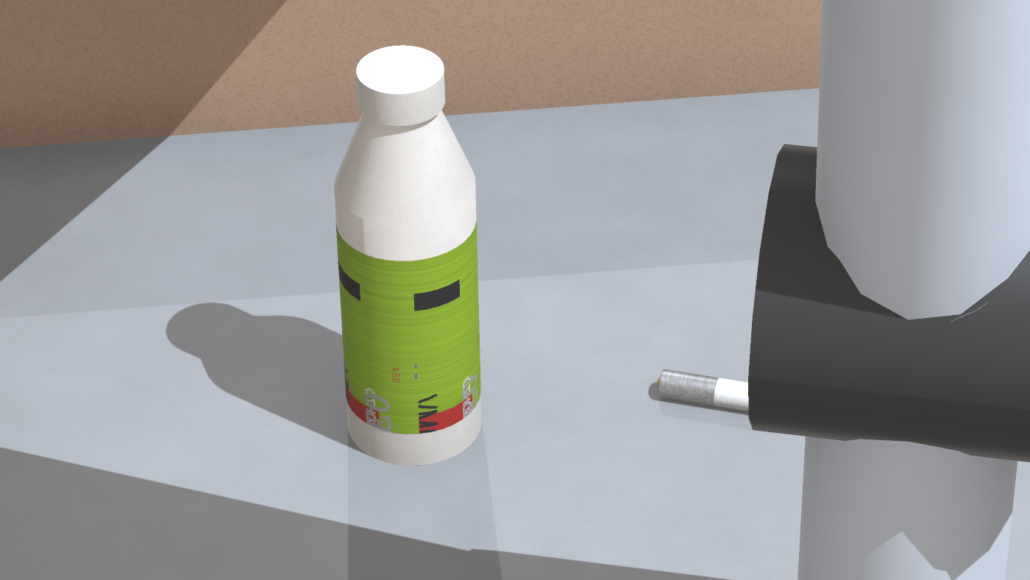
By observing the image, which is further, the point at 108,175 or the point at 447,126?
the point at 108,175

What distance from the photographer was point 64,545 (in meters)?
1.148

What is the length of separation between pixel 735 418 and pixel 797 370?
0.291 m

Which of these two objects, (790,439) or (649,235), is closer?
(790,439)

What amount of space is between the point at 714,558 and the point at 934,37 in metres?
0.353

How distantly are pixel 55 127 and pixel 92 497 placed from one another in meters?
0.226

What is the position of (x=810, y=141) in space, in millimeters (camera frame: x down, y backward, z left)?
(-61, -1340, -122)

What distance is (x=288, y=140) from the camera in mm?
1346

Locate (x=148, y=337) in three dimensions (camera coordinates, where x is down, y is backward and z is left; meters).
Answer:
(0.018, -1.242, 0.140)

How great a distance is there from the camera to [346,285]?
1.146 m

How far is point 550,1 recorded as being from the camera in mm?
1330

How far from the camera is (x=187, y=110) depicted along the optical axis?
1.343m

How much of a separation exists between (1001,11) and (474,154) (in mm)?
533

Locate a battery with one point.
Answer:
(703, 389)

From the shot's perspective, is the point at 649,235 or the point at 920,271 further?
the point at 649,235

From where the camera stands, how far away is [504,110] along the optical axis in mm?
1360

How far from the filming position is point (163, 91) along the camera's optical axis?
133.6 cm

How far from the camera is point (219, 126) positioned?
1.349 metres
